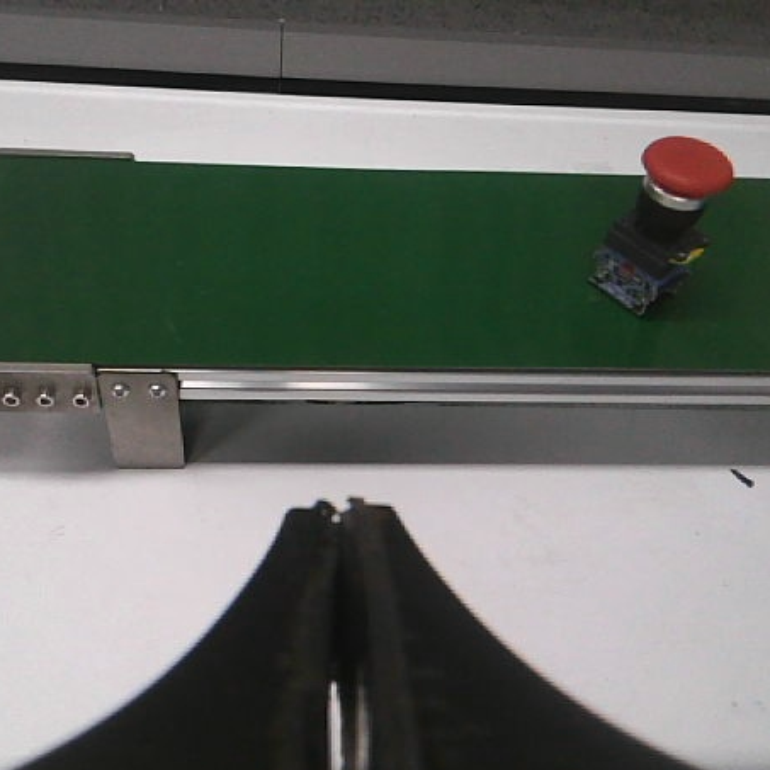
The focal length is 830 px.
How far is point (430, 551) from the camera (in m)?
0.384
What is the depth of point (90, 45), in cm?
61.0
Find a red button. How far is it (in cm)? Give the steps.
Location: (689, 169)
Edges: (645, 167), (731, 167)
Size in pixels = 731 - 645 = 86 px
Actual size ≈ 3.7 cm
Distance from the camera = focal length · actual size / size in pixels = 830 · 3.7 / 86 = 35.7 cm
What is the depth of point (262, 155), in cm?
57.9
